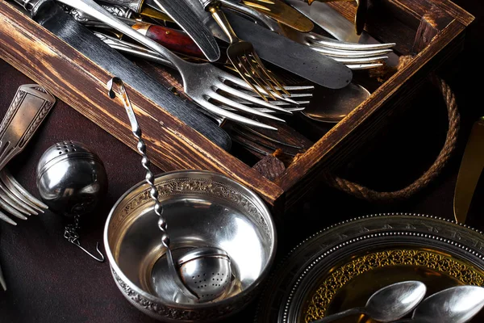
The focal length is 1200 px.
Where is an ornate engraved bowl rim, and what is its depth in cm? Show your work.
Pixel: (214, 179)
Opposite edges: (106, 250), (273, 221)
Size in the image = √((273 − 106)² + (250 − 221)²) = 169 px
Physical size ≈ 10.7 cm
Depth = focal length × physical size / size in the image = 1200 × 10.7 / 169 = 76.0 cm
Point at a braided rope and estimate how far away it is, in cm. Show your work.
Pixel: (427, 174)
Opposite edges: (361, 199), (458, 115)
Size in the image = √((458 − 361)² + (199 − 115)²) = 128 px
Physical size ≈ 8.7 cm
Depth = focal length × physical size / size in the image = 1200 × 8.7 / 128 = 81.6 cm
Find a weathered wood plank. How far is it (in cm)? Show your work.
Pixel: (367, 117)
Opposite edges: (286, 191), (464, 27)
Size in the image = √((464 − 286)² + (191 − 27)²) = 242 px
Physical size ≈ 16.2 cm
Depth = focal length × physical size / size in the image = 1200 × 16.2 / 242 = 80.3 cm
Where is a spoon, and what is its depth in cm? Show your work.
Pixel: (193, 257)
Opposite edges: (109, 81), (212, 299)
Size in the image = √((212 − 109)² + (299 − 81)²) = 241 px
Physical size ≈ 15.2 cm
Depth = focal length × physical size / size in the image = 1200 × 15.2 / 241 = 75.7 cm
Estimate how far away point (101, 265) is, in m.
0.794
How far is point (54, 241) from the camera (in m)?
0.804
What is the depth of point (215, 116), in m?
0.845
